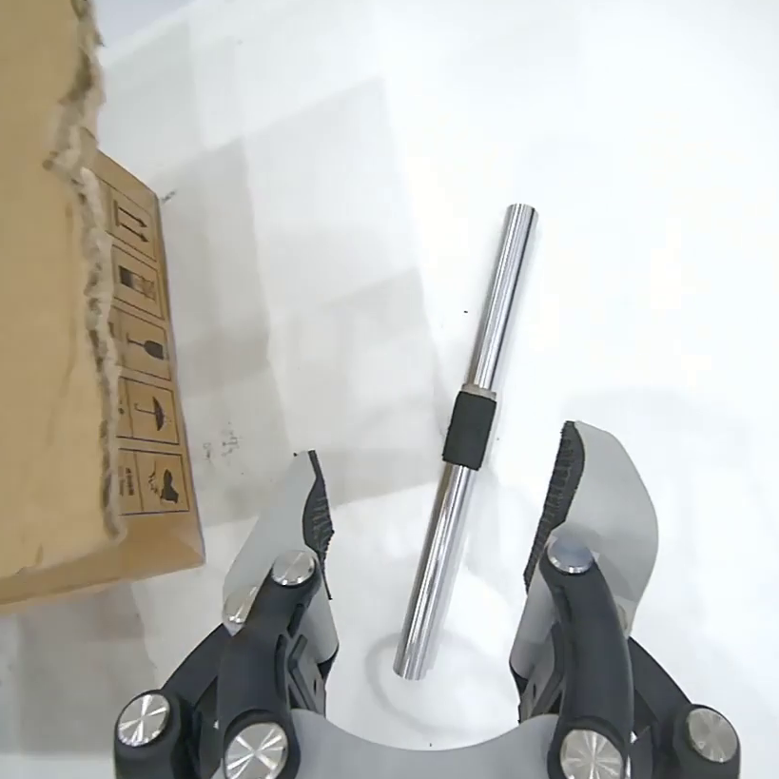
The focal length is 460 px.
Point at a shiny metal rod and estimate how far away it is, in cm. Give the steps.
Location: (485, 340)
Edges: (408, 678), (525, 205)
Size in pixels = sqrt((525 - 408)**2 + (678 - 205)**2) = 487 px
Physical size ~ 22.2 cm
Depth = focal length * physical size / size in pixels = 460 * 22.2 / 487 = 21.0 cm
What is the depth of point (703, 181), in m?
0.197
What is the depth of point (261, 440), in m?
0.243
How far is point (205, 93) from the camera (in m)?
0.269
